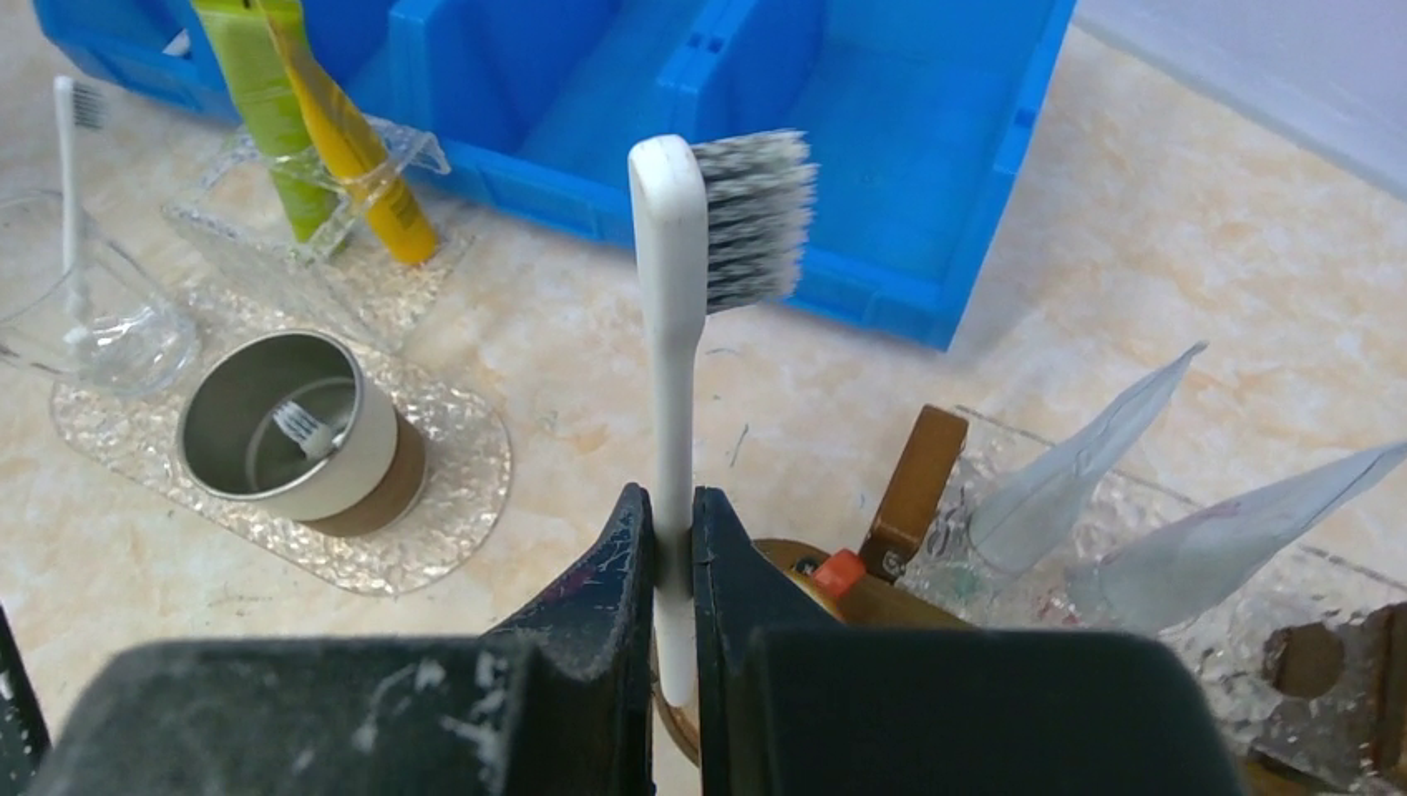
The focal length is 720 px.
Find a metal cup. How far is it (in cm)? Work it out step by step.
Position in the image: (344, 493)
Edges: (280, 514), (339, 342)
Size in the image = sqrt((339 - 280)^2 + (514 - 342)^2) = 182 px
Physical size ≈ 7.7 cm
Depth = focal length * physical size / size in the image = 720 * 7.7 / 182 = 30.5 cm
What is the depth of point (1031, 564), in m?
0.249
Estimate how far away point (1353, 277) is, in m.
0.378
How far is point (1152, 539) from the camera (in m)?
0.228
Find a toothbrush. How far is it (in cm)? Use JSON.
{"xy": [720, 194], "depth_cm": 9.0}
